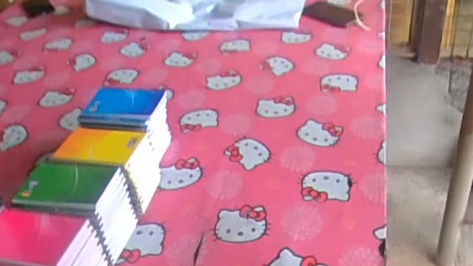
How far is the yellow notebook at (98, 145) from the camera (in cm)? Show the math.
Endpoints: (52, 156), (145, 132)
True size ≈ 15.3 cm
Size in the image = √((145 - 52)² + (156 - 132)²) = 96 px
Focal length ≈ 490 px
Distance = focal length · true size / size in the image = 490 · 15.3 / 96 = 78.1 cm
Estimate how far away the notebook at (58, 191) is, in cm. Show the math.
Endpoints: (11, 204), (117, 168)
True size ≈ 15.7 cm
Size in the image = √((117 - 11)² + (204 - 168)²) = 112 px
Distance = focal length · true size / size in the image = 490 · 15.7 / 112 = 68.7 cm
